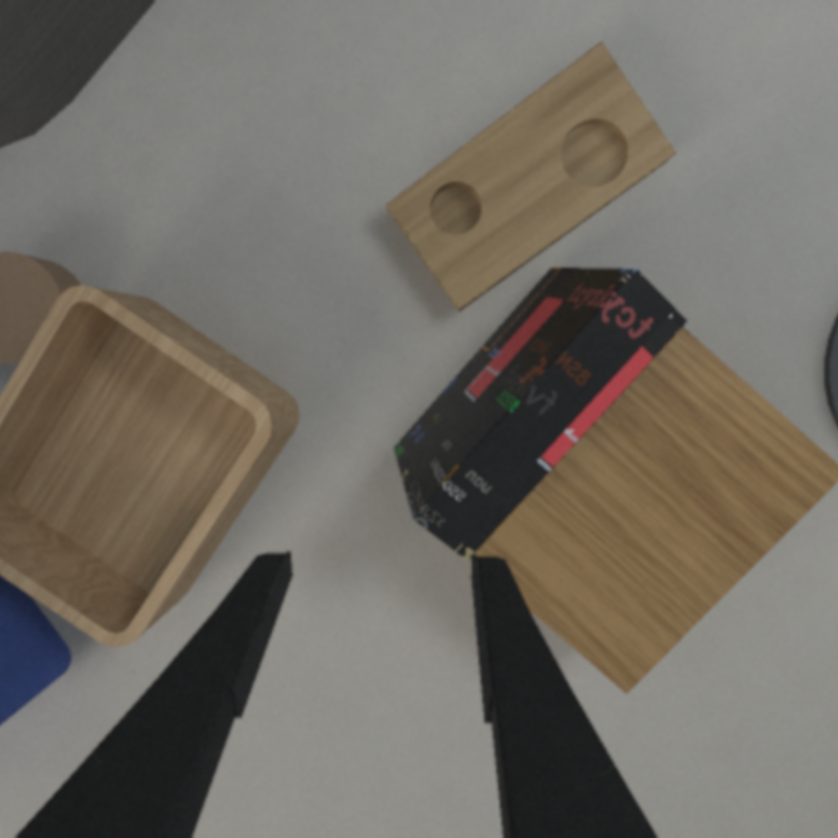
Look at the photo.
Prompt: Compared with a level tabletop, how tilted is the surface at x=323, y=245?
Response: 0°

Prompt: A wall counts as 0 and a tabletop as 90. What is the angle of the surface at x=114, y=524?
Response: 90°

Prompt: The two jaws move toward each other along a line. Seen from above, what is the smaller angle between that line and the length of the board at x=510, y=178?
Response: 36°

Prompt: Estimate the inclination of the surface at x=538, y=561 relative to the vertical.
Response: 90°

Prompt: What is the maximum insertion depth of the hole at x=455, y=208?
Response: 0.008 m

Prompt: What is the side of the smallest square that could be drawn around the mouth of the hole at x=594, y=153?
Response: 0.024 m

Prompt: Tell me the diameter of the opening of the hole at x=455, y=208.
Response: 0.019 m

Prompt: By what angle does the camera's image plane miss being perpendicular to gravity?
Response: 6°

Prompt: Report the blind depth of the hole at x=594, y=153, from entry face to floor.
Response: 0.005 m

